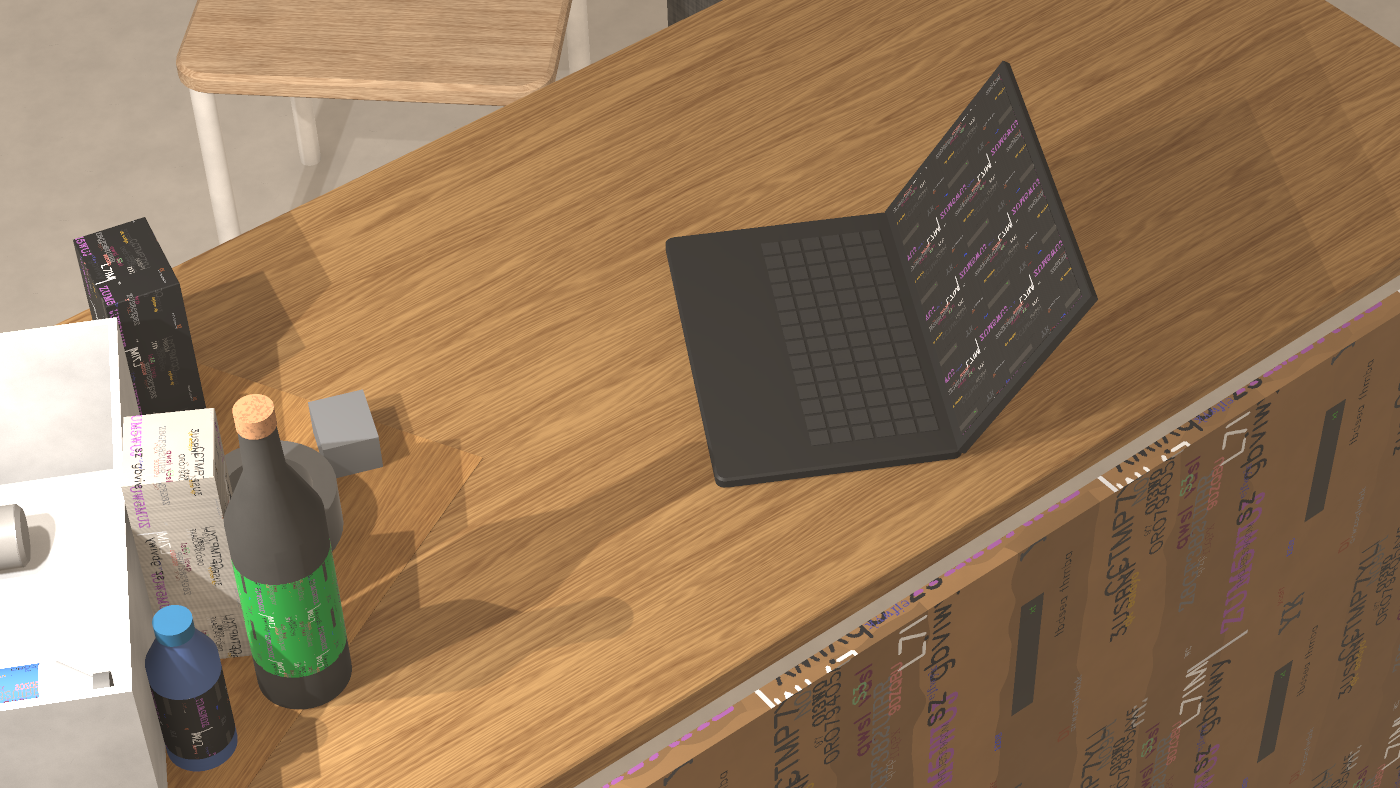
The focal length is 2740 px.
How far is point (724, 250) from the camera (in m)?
2.534
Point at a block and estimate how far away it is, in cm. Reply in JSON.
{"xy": [346, 433], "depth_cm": 234.1}
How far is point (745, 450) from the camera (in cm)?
235.2
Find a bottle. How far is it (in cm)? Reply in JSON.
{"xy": [284, 569], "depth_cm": 206.1}
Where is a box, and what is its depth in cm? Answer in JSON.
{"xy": [143, 314], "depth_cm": 230.5}
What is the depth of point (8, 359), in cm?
225.7
